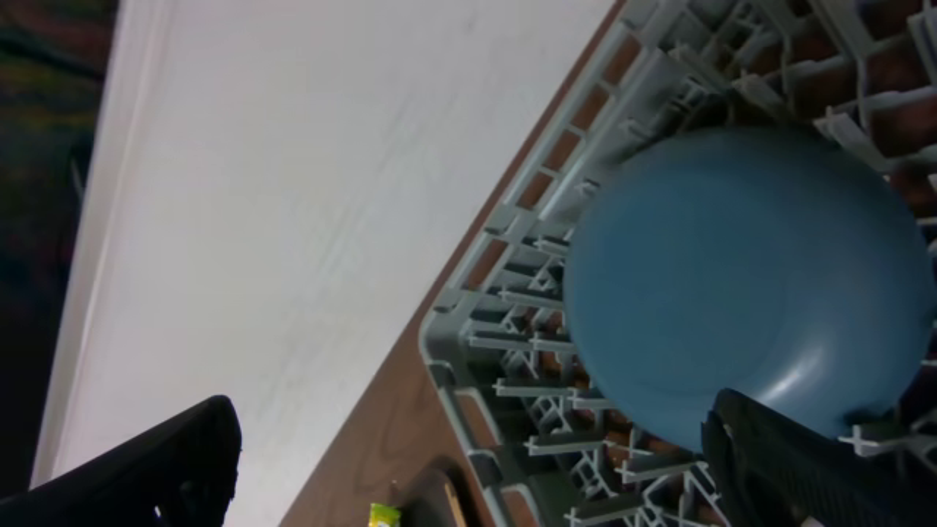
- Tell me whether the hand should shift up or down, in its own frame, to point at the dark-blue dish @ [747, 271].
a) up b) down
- b
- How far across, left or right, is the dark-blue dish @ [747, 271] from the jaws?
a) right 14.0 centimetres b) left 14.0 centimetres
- a
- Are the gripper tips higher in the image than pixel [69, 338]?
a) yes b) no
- b
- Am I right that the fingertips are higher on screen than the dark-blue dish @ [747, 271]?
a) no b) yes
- a
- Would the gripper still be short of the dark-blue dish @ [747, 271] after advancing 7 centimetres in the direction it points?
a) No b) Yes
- b
